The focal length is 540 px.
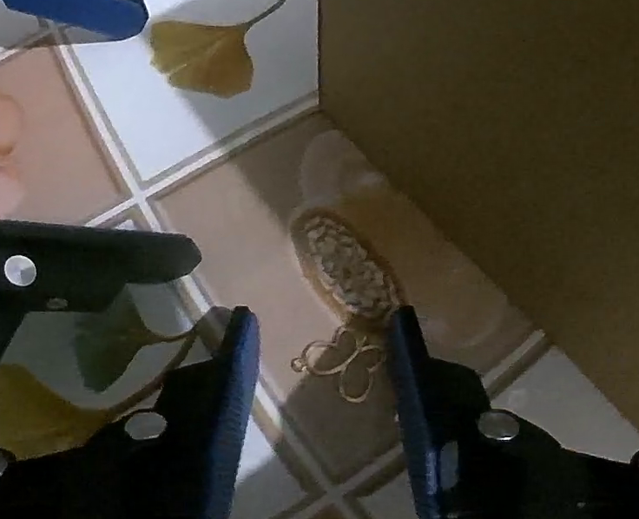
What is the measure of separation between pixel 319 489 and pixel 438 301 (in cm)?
5.6

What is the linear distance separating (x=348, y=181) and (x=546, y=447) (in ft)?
0.32

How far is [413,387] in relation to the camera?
0.10 metres

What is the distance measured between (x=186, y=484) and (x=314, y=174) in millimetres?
101

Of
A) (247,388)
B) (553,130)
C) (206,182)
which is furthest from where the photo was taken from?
(206,182)

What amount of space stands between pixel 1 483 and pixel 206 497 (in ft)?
0.10

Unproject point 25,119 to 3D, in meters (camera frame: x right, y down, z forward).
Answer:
(-0.103, -0.046, 0.162)

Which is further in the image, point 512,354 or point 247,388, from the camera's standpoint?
point 512,354

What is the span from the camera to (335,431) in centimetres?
12.2

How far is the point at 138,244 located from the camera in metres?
0.12

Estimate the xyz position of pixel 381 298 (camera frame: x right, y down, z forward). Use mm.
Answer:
(16, 10, 137)

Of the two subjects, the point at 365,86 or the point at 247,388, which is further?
the point at 365,86

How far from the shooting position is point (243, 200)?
150 millimetres

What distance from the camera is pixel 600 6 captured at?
0.06m

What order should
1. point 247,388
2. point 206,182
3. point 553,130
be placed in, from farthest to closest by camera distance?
point 206,182 → point 247,388 → point 553,130

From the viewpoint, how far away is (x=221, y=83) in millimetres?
169

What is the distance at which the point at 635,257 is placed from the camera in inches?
3.34

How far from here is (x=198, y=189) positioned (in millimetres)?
152

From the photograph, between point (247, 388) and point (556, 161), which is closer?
point (556, 161)

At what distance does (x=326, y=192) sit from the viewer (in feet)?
0.49

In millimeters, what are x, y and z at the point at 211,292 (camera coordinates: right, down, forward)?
(-28, 9, 138)

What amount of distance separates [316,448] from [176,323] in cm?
4.7

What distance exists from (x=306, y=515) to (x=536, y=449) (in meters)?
0.06
